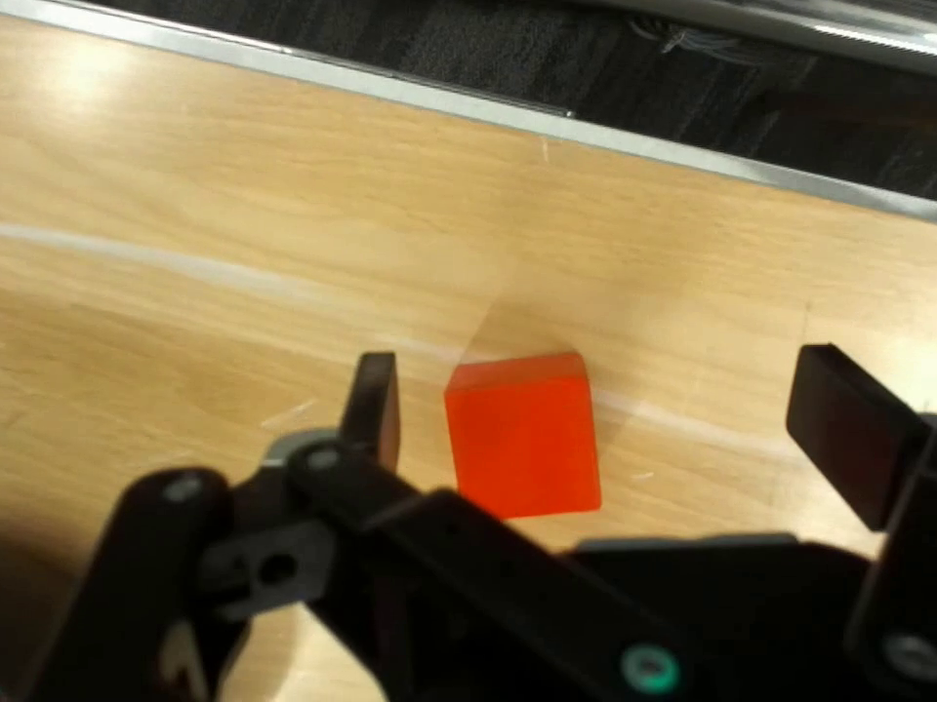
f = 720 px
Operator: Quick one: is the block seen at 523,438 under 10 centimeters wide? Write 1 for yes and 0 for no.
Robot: 1
